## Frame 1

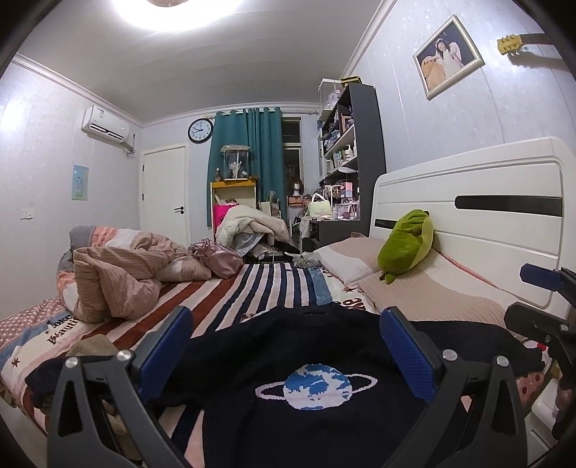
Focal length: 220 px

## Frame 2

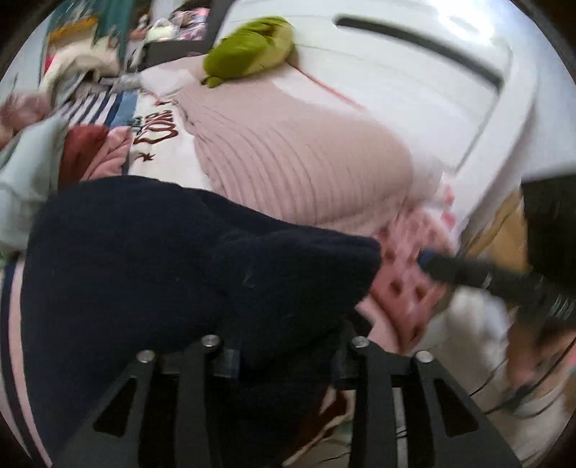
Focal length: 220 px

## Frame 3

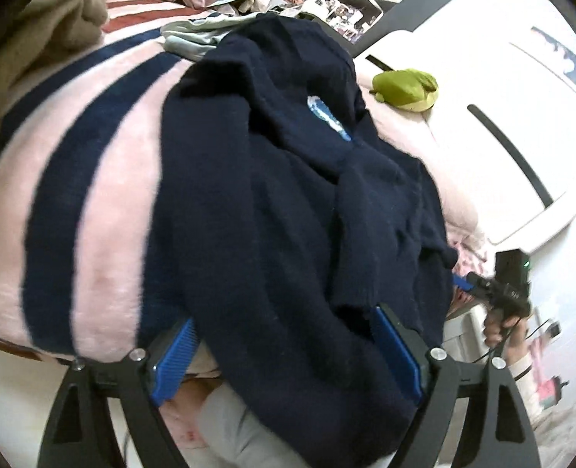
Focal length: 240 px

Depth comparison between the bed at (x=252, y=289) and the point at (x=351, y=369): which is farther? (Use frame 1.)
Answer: bed at (x=252, y=289)
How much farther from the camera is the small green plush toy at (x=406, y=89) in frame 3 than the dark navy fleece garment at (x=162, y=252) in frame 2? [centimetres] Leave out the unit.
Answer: 52.3
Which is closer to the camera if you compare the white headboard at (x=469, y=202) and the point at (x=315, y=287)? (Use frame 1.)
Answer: white headboard at (x=469, y=202)
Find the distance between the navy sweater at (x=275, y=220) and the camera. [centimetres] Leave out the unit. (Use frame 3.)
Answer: 14.1
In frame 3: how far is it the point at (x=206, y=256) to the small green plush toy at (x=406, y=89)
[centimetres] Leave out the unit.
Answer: 88.8
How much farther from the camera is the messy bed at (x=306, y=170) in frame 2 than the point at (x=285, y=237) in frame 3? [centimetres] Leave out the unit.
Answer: 9.1
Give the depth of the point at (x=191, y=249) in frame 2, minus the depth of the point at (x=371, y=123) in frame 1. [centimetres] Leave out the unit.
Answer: -149.6
